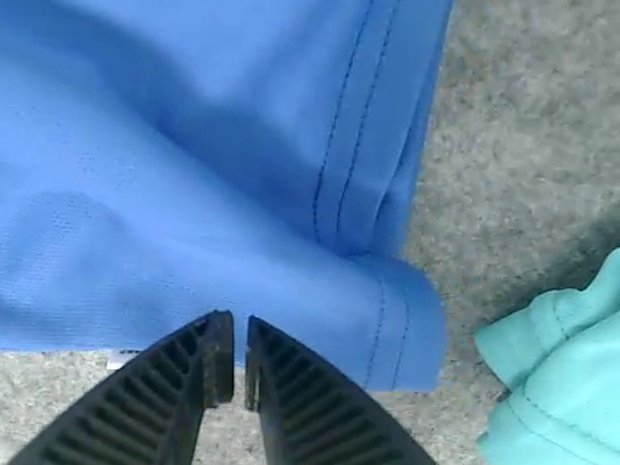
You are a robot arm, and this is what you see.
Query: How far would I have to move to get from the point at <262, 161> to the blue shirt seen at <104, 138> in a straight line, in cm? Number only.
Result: 4.2
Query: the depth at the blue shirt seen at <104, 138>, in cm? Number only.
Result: 15.3
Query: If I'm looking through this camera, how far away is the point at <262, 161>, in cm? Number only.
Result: 16.1
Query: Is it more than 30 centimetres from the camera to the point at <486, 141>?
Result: No
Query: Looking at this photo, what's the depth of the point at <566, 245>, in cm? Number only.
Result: 18.2
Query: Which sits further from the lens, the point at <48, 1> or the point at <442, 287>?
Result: point at <442, 287>
